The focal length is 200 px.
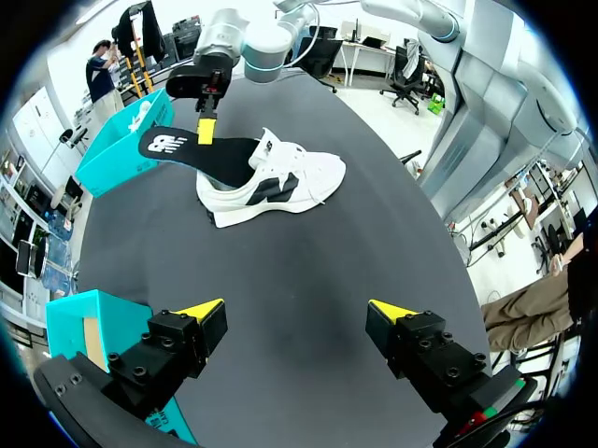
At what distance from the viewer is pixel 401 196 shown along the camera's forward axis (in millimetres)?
408

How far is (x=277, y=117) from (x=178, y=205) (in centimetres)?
39.5

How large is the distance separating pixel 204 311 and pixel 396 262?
13.53 inches

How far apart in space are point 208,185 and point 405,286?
388 millimetres

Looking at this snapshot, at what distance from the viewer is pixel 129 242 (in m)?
0.335

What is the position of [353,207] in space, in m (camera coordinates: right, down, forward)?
(0.114, -0.043, 0.388)

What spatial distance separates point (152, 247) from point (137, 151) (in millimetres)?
284

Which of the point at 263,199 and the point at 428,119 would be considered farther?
the point at 428,119

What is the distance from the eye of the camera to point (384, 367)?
0.245 metres

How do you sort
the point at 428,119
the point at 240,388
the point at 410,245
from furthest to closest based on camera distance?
the point at 428,119
the point at 410,245
the point at 240,388

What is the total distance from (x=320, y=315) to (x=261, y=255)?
0.468 ft

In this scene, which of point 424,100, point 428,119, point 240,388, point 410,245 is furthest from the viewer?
point 424,100

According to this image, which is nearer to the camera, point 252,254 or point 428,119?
point 252,254

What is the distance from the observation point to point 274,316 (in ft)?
0.945

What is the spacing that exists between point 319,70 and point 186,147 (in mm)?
2393

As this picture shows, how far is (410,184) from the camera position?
0.429m

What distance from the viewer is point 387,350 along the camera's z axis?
0.267 feet

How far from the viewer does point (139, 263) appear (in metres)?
0.313

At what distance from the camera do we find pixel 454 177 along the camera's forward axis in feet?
1.751

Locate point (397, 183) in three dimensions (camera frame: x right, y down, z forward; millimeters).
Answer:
(243, -110, 426)

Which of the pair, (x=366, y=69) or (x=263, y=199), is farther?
(x=366, y=69)

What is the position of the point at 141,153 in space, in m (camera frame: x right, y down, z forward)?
(-0.231, -0.112, 0.209)

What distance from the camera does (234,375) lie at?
0.237m
